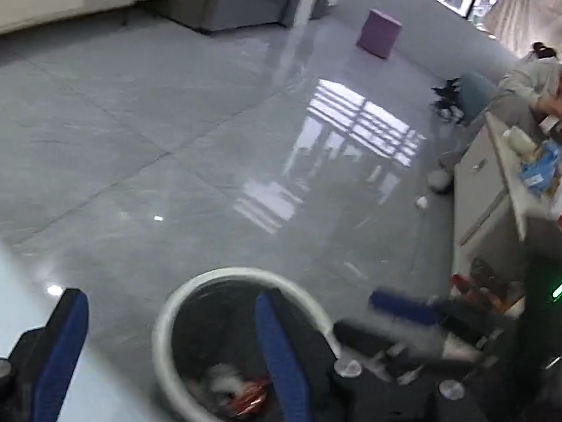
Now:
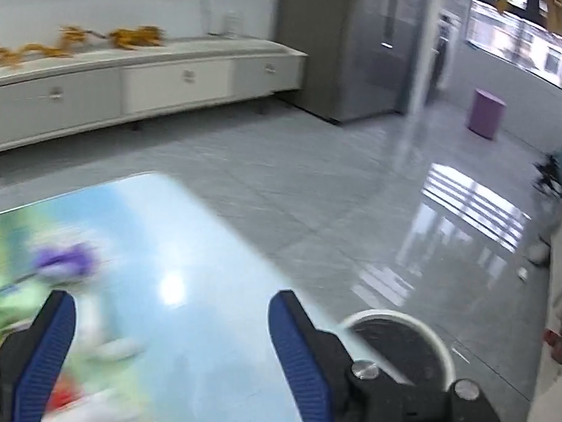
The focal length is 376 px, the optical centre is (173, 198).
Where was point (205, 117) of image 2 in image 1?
[58, 32]
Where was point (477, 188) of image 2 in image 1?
[368, 106]
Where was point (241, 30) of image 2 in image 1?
out of view
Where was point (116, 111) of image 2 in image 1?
out of view
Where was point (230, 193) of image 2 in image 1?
[74, 114]
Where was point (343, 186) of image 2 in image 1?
[209, 102]
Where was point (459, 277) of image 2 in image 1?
[346, 205]
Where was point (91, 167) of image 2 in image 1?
out of view
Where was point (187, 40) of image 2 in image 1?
out of view
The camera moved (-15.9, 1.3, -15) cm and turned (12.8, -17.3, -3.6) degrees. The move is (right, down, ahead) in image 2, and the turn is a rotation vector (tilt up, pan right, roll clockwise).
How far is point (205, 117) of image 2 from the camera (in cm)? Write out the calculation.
In image 1: (58, 32)
Lens distortion: too large to triangulate
Estimated depth ≈ 201.7 cm
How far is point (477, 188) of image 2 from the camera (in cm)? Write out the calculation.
In image 1: (368, 106)
Lens distortion: too large to triangulate
Estimated depth ≈ 160.1 cm
